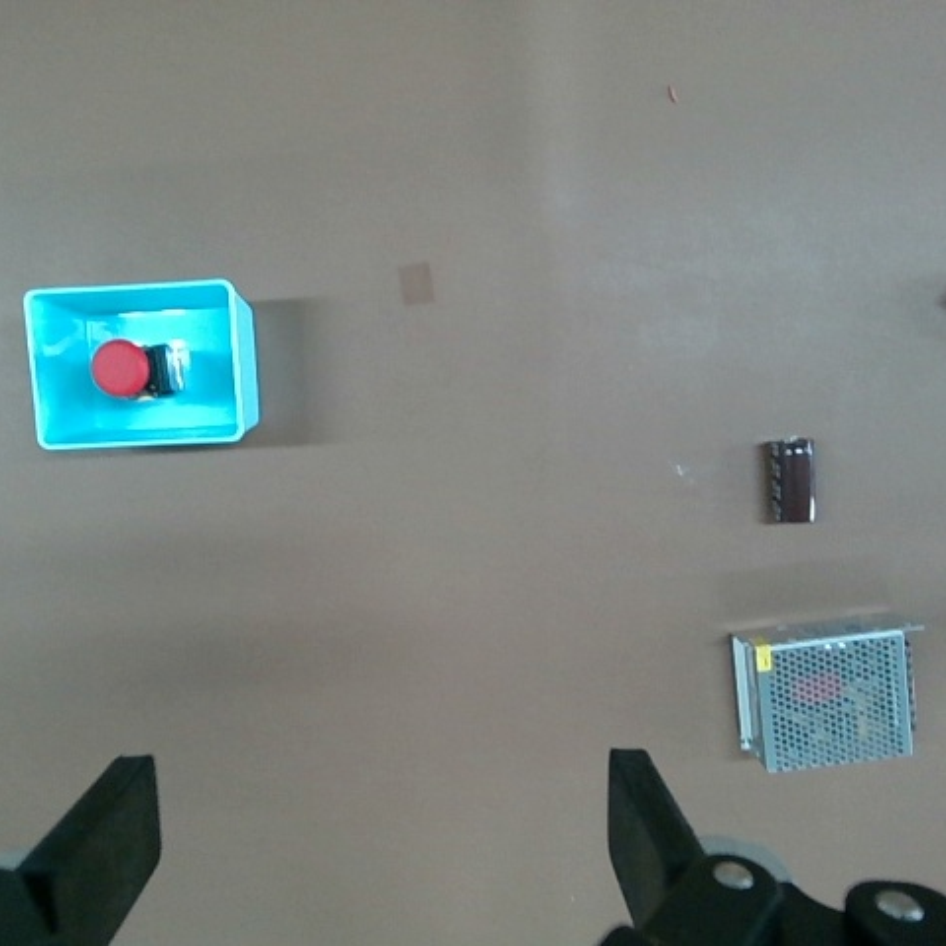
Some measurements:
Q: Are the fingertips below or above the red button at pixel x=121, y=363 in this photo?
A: The fingertips appear below the red button at pixel x=121, y=363 in the photo.
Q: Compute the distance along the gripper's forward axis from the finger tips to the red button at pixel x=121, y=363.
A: Looks like 353 millimetres.
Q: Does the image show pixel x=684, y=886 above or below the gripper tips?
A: Pixel x=684, y=886 appears below the gripper tips in the image.
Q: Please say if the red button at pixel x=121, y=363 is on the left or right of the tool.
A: Going by the photo, left.
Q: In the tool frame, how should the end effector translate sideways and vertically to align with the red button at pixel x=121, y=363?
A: It's 200 millimetres left and 110 millimetres up.
